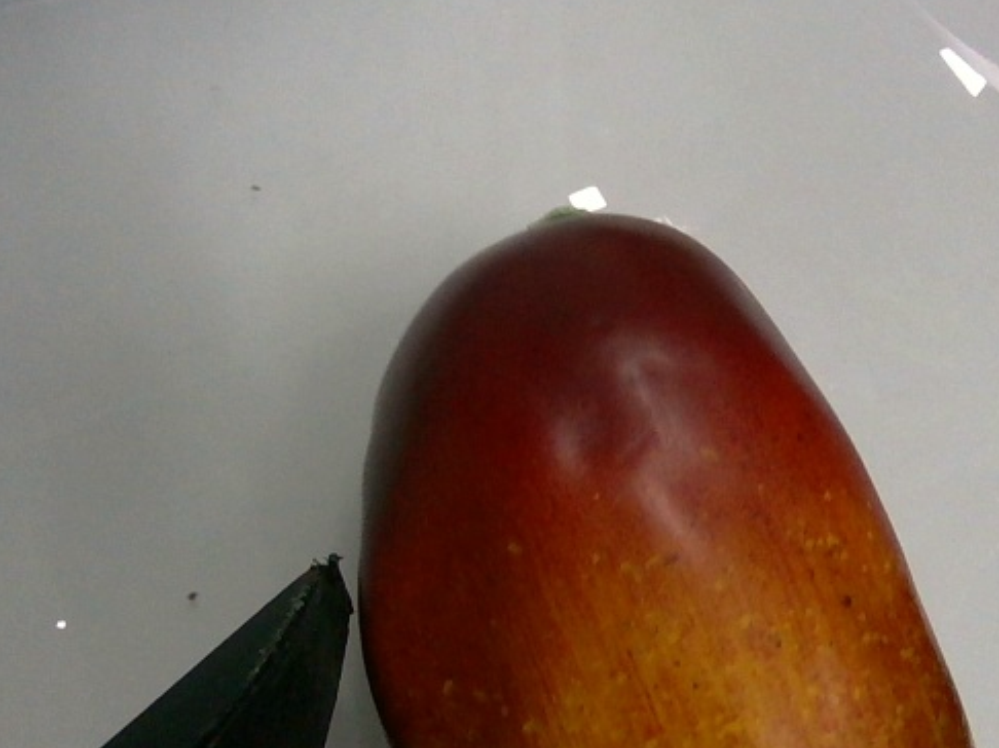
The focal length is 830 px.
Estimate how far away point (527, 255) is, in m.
0.10
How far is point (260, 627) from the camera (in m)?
0.08
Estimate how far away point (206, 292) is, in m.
0.15
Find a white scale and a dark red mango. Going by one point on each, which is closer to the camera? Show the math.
White scale: pixel (175, 183), depth ≈ 15.9 cm
Dark red mango: pixel (667, 576), depth ≈ 7.2 cm
Comparison: 7.2 < 15.9
Answer: dark red mango
